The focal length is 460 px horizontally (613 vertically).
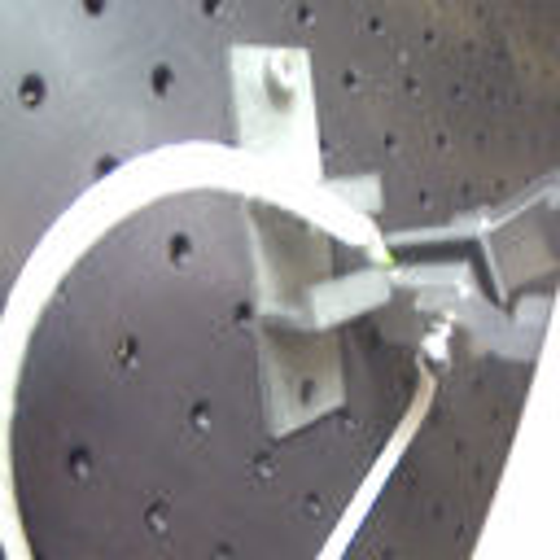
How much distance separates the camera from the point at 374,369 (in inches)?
6.18

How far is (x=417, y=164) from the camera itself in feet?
0.559

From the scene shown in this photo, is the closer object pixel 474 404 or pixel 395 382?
pixel 395 382

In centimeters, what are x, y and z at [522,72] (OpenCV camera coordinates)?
(13.9, -9.3, 23.4)

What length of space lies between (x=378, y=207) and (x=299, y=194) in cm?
3.0

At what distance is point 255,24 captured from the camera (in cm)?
12.7

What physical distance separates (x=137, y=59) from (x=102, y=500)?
8.3 centimetres

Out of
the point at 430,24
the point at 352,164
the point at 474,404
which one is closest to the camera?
the point at 352,164

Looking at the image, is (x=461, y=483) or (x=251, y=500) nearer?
(x=251, y=500)

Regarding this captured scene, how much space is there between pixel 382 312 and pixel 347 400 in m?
0.030

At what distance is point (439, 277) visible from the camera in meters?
0.107

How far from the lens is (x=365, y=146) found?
15.3 cm

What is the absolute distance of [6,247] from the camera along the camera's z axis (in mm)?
90

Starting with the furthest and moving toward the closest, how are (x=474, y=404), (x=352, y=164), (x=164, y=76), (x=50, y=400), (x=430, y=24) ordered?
(x=474, y=404) > (x=430, y=24) > (x=352, y=164) > (x=164, y=76) > (x=50, y=400)

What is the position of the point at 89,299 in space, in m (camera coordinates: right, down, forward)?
(-0.045, 0.003, 0.101)

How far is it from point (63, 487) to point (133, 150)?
0.209 feet

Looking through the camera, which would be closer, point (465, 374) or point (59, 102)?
point (59, 102)

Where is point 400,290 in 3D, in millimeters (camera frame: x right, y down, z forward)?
(31, 1, 120)

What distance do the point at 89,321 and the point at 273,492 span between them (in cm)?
6.6

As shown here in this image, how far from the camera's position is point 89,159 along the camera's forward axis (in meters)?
0.101

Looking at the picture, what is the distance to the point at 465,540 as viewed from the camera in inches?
7.90

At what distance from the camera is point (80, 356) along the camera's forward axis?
0.328 feet

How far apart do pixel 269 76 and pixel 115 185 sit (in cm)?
6.5
